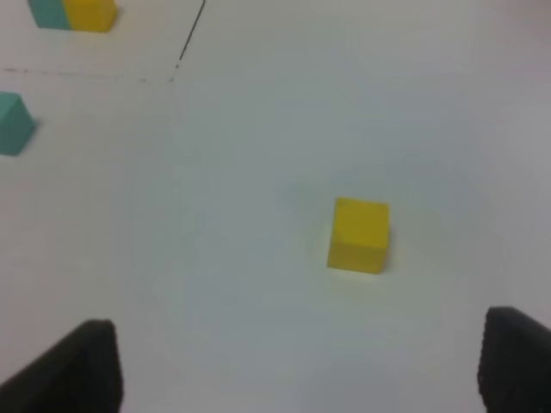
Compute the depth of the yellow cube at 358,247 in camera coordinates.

Maybe 38 cm.

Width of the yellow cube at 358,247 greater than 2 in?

Nope

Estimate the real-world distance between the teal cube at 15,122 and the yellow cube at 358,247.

31 cm or so.

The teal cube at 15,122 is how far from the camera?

46 cm from the camera.

